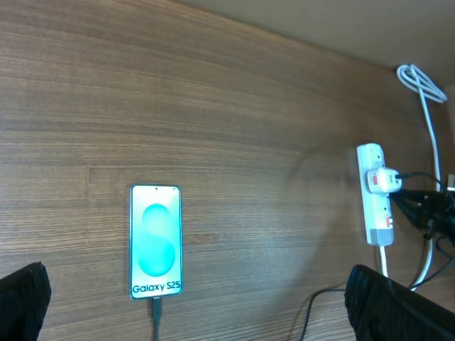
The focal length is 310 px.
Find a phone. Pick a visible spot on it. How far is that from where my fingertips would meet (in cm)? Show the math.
Where the fingertips would meet: pixel (199, 280), depth ≈ 9.5 cm
Phone: pixel (156, 238), depth ≈ 40.9 cm
Forward = object depth − fingertip depth = 40.9 − 9.5 = 31.4 cm
Right of the fingertips ≈ -6.0 cm
Down from the fingertips ≈ 5.5 cm
Total distance = √(forward² + right² + down²) = √(31.4² + (-6.0)² + 5.5²) = 32.4 cm
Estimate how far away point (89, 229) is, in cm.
37.7
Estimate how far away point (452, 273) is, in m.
0.721
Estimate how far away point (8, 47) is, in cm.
37.1
